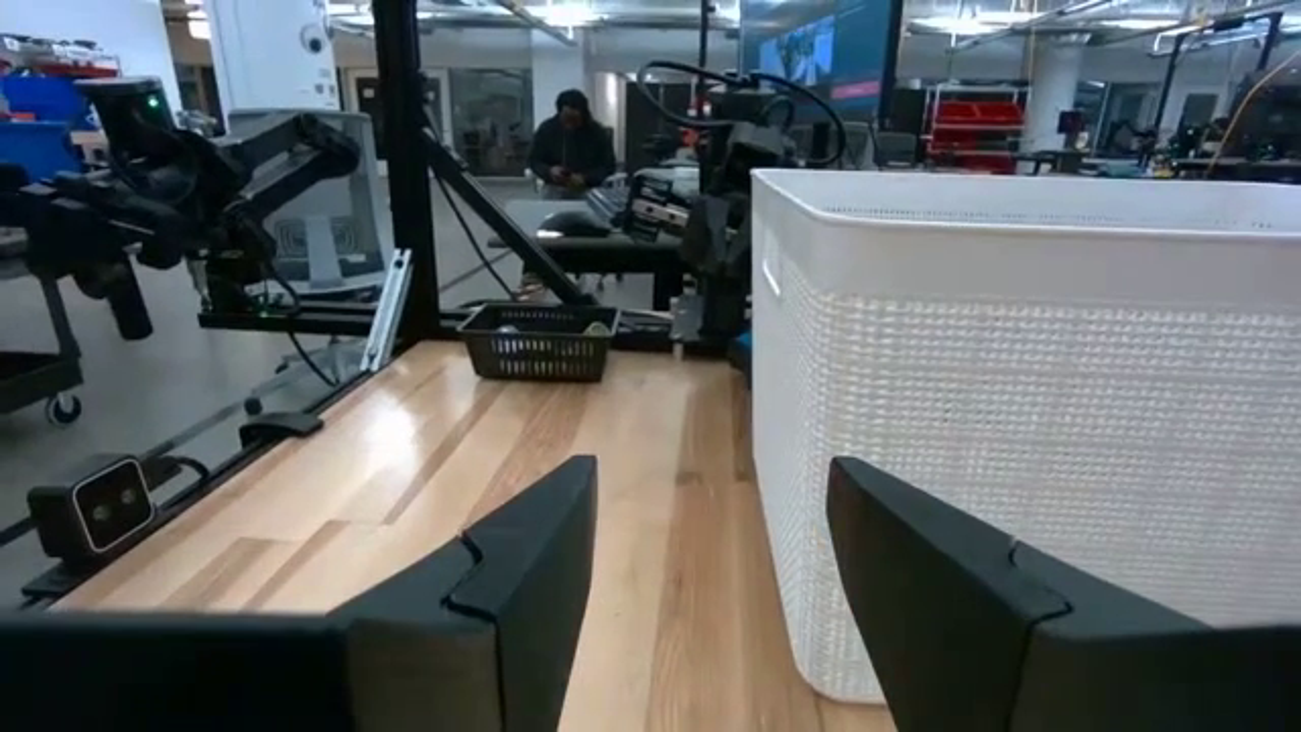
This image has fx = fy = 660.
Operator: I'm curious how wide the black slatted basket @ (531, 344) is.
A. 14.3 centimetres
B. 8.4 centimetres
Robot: A
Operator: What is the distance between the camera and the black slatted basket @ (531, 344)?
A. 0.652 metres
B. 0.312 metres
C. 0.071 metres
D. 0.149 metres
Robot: A
